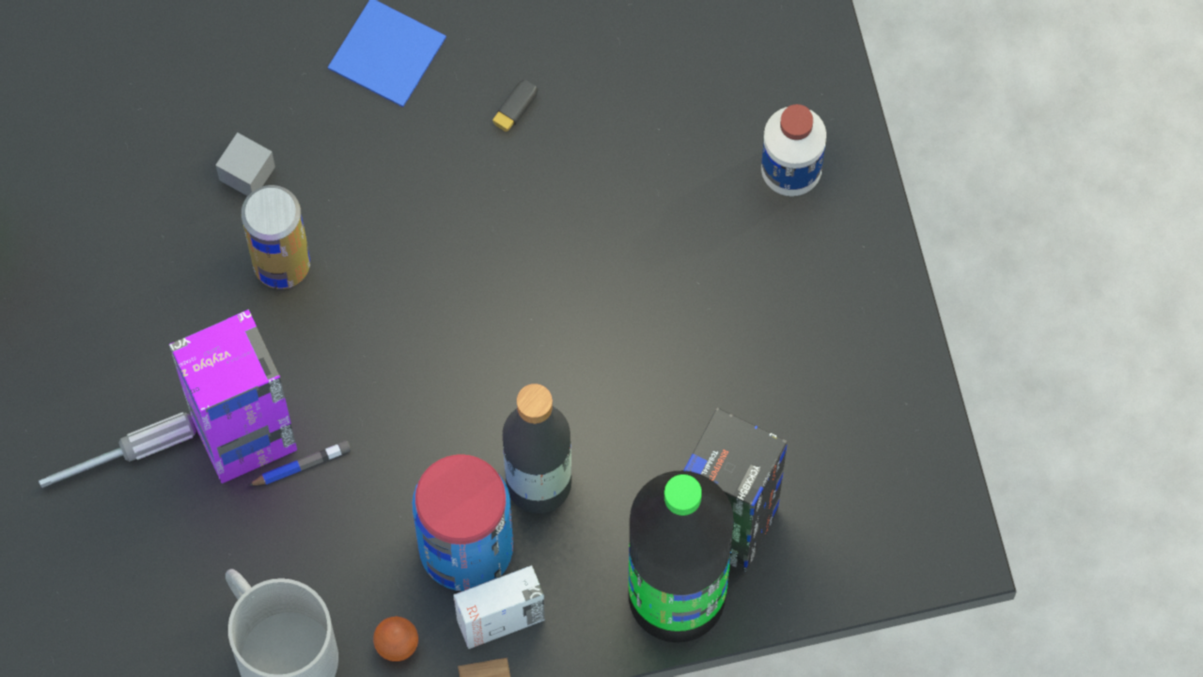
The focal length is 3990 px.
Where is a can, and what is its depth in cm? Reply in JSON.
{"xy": [275, 237], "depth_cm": 356.6}
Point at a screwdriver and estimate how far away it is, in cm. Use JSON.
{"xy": [136, 445], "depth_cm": 361.6}
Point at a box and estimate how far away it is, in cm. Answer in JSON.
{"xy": [500, 606], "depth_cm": 350.0}
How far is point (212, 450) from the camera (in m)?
3.537
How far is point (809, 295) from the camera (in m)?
3.687
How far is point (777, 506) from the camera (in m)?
3.599
